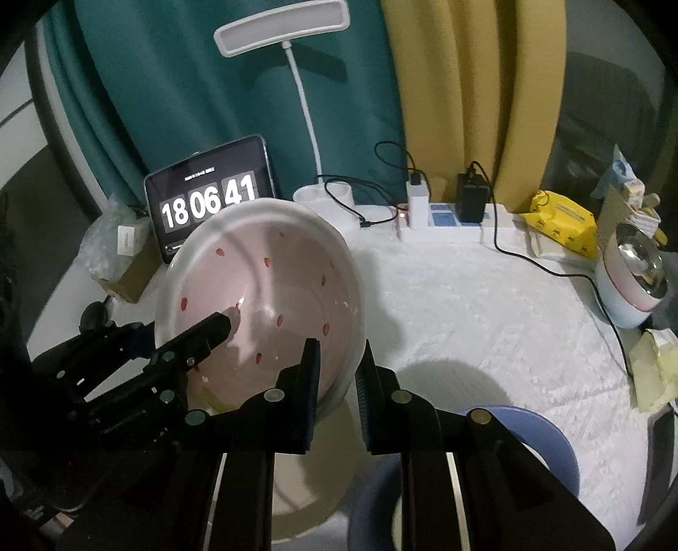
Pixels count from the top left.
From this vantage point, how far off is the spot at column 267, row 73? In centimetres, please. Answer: 26.7 cm
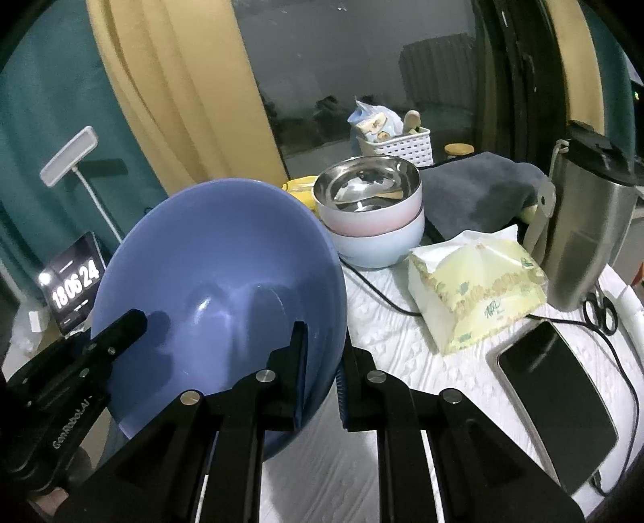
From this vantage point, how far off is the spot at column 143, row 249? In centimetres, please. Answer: 14.8 cm
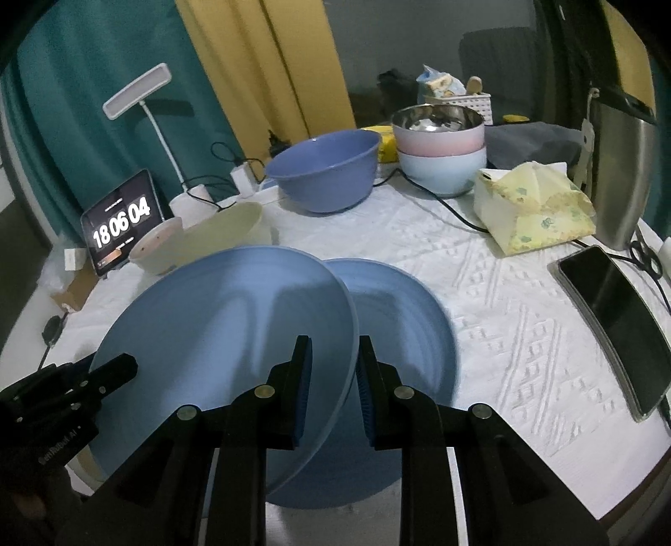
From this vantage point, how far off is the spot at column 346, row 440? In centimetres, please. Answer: 13.2 cm
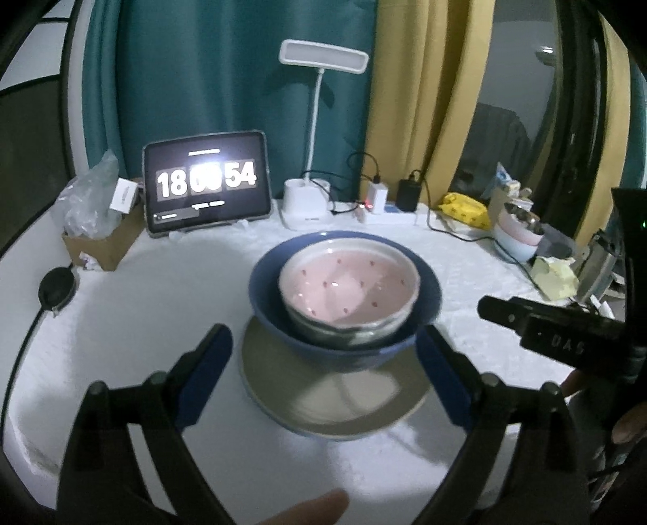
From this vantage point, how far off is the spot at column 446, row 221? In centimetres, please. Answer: 54.0 cm
